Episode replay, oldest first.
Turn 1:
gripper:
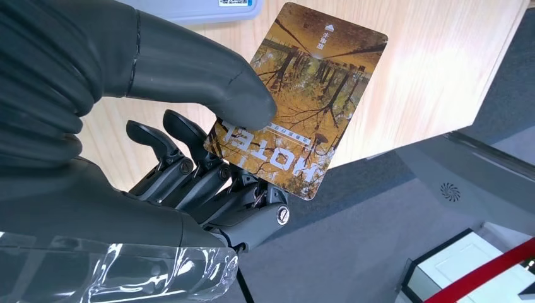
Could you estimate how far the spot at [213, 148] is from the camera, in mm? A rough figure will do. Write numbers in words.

One hundred twenty-nine millimetres

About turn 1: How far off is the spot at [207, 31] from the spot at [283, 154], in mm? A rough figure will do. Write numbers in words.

One hundred forty-one millimetres

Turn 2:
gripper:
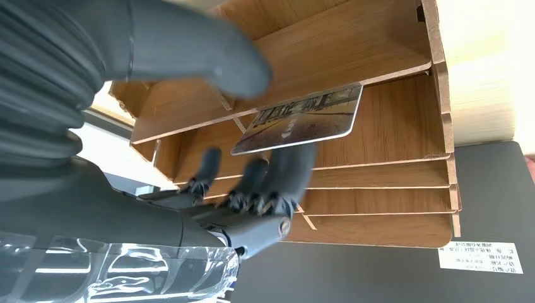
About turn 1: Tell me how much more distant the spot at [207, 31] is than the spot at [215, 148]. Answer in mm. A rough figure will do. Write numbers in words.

Eighty-three millimetres

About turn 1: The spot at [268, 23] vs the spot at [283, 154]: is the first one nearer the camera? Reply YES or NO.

NO

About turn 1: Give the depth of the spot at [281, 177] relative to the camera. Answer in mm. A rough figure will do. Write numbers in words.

One hundred twenty-three millimetres

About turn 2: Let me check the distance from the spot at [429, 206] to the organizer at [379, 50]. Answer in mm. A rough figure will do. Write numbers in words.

One hundred ten millimetres

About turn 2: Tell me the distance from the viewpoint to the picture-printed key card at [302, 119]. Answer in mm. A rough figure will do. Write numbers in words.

One hundred eighteen millimetres

